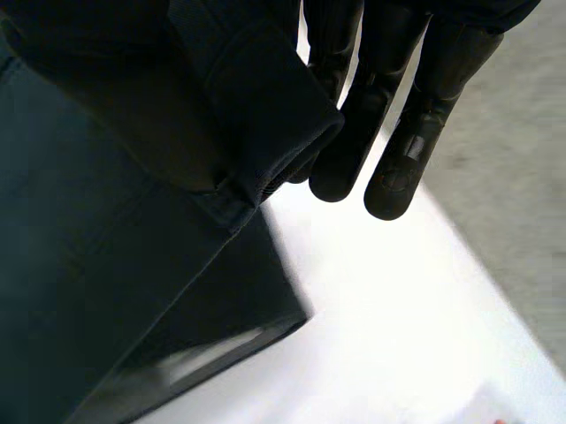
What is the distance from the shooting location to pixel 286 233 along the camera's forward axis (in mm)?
343

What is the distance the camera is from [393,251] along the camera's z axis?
0.430 m

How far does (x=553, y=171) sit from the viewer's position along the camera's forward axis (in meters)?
0.521

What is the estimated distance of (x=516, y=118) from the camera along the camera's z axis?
539 mm

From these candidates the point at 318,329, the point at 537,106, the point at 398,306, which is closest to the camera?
the point at 318,329

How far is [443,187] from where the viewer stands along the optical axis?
630mm

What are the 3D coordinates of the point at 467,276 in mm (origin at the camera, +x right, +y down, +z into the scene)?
(276, 99, 509)

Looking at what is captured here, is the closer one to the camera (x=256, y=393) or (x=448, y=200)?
(x=256, y=393)

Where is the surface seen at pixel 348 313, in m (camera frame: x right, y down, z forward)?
(0.066, 0.100, 0.335)

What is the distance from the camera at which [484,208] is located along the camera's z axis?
597 millimetres

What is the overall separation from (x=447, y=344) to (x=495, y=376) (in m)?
0.086

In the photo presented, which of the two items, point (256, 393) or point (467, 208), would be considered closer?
point (256, 393)

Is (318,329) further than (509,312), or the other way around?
(509,312)

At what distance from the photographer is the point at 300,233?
0.354 metres

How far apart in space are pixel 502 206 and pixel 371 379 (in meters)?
0.423

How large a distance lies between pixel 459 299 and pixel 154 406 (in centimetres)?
40.5

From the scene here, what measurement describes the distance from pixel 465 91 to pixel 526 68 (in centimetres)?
8.7

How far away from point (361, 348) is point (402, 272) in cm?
13.3

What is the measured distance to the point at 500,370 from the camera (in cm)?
43.1

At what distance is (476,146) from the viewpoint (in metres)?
0.586

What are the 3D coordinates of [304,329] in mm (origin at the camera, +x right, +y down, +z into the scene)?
(21, 103, 298)

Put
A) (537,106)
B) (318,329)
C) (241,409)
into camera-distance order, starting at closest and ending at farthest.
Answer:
1. (241,409)
2. (318,329)
3. (537,106)

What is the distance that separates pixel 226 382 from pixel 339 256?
178 millimetres
